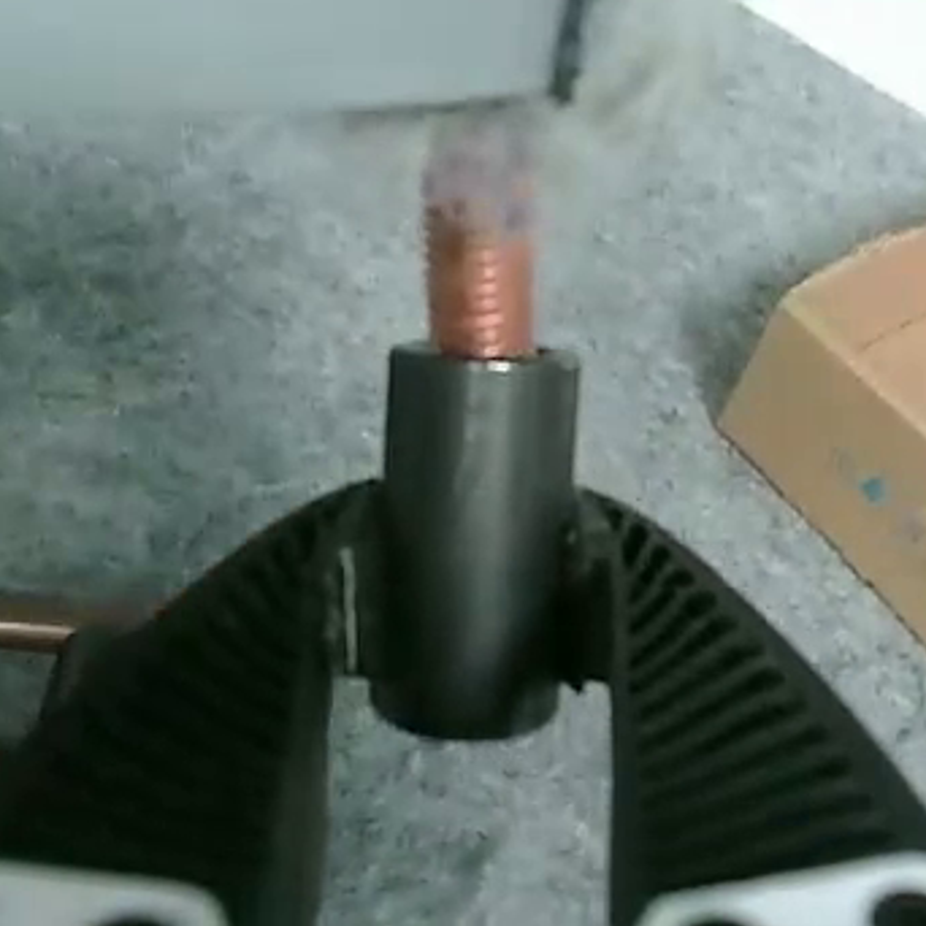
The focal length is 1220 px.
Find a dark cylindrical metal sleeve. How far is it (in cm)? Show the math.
Location: (480, 502)
Endpoints: (452, 736), (487, 362)
Apparent size = √((487 - 452)² + (736 - 362)²) = 376 px
Actual size ≈ 3.5 cm
Depth = focal length × actual size / apparent size = 1220 × 3.5 / 376 = 11.4 cm
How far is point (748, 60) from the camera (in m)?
0.492
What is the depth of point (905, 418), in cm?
28.5
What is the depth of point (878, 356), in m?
0.370
